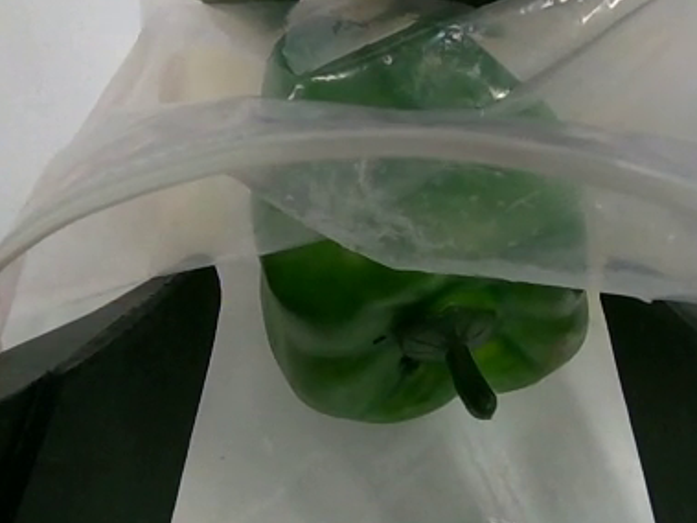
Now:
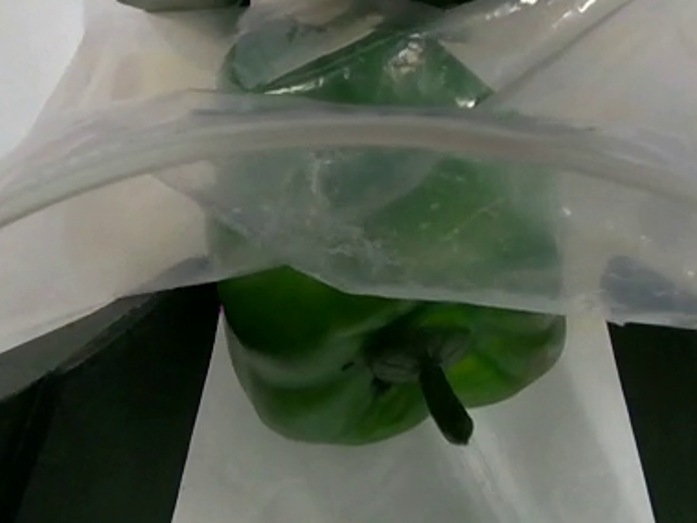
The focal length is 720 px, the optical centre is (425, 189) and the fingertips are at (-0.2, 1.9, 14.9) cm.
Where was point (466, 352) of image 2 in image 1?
[491, 335]
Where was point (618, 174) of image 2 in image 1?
[637, 188]
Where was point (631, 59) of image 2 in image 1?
[658, 56]
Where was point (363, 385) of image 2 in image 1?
[392, 362]
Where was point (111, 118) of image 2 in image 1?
[175, 121]
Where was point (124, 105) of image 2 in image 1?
[183, 107]
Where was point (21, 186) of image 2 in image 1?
[84, 186]
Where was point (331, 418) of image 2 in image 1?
[361, 392]
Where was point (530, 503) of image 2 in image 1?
[535, 501]
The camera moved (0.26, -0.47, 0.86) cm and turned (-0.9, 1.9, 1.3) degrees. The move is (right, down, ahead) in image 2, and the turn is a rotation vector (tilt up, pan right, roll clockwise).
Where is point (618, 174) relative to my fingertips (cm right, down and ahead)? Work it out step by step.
Same point in image 1: (637, 188)
Lens distortion: small
Without the rotation = (637, 188) rotated by (0.9, -1.9, -1.3) degrees = (611, 172)
Shift in x = 611 - 618 = -7 px, too small to triangulate
Estimated depth ≈ 19.4 cm
Right of the camera = (x - centre x) * depth / focal length = (618 - 425) * 19.4 / 720 = 5.2 cm
Down from the camera = (y - centre y) * depth / focal length = (174 - 189) * 19.4 / 720 = -0.4 cm
From the fingertips = (right, down, depth) - fingertips = (5.2, -0.4, 19.4) - (-0.2, 1.9, 14.9) = (5.4, -2.3, 4.5) cm
Between the fingers? no
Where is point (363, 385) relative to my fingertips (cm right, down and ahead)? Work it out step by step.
Same point in image 1: (392, 362)
Lens distortion: small
Without the rotation = (392, 362) rotated by (0.9, -1.9, -1.3) degrees = (372, 351)
Shift in y = 351 - 385 = -34 px
Pixels from centre = 351 - 189 = 162 px
Depth = (focal length * move down - pixels from centre * move ahead) / shift = (720 * (-0.47) - 162 * 0.86) / (-34) = (-338.4 - 139.32) / (-34) = -477.72 / (-34) = 14.1 cm
Right of the camera = (x - centre x) * depth / focal length = (363 - 425) * 14.1 / 720 = -1.2 cm
Down from the camera = (y - centre y) * depth / focal length = (385 - 189) * 14.1 / 720 = 3.8 cm
From the fingertips = (right, down, depth) - fingertips = (-1.2, 3.8, 14.1) - (-0.2, 1.9, 14.9) = (-1.0, 1.9, -0.8) cm
Between the fingers? yes
